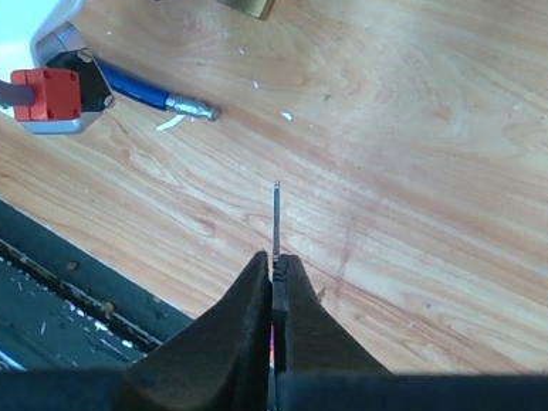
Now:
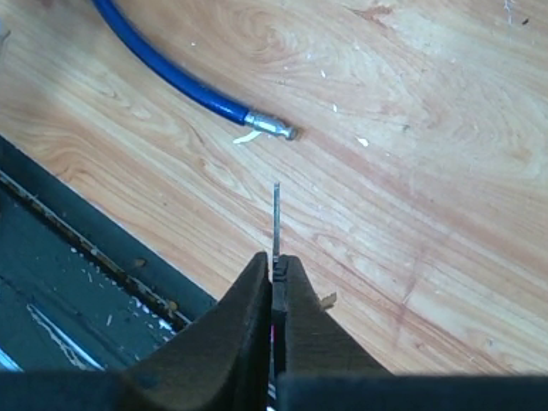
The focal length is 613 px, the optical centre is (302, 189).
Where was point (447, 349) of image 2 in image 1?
[387, 317]
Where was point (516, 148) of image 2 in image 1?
[436, 107]
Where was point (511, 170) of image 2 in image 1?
[433, 130]
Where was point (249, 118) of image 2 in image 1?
[169, 102]
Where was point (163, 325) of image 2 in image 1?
[100, 326]
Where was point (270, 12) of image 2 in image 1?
out of view
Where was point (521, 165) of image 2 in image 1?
[443, 123]
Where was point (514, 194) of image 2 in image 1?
[438, 153]
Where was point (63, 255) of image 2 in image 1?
out of view
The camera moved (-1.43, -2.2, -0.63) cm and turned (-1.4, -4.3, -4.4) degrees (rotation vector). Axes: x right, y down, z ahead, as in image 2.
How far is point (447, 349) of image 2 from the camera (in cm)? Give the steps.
Match in image 1: (387, 317)
Lens distortion: small
Without the rotation = (387, 317) rotated by (1.4, 4.3, 4.4) degrees = (424, 311)
Parallax in y = 311 - 349 = -38 px
Pixels from centre = 311 - 189 = 122 px
Depth = (focal length * move down - pixels from centre * move ahead) / parallax = (613 * (-2.2) - 122 * (-0.63)) / (-38) = (-1348.6 - (-76.86)) / (-38) = -1271.74 / (-38) = 33.5 cm
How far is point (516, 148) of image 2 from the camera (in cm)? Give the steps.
Match in image 1: (436, 107)
Lens distortion: small
Without the rotation = (436, 107) rotated by (1.4, 4.3, 4.4) degrees = (492, 102)
Parallax in y = 102 - 148 = -46 px
Pixels from centre = 102 - 189 = -87 px
Depth = (focal length * move down - pixels from centre * move ahead) / parallax = (613 * (-2.2) - (-87) * (-0.63)) / (-46) = (-1348.6 - 54.81) / (-46) = -1403.41 / (-46) = 30.5 cm
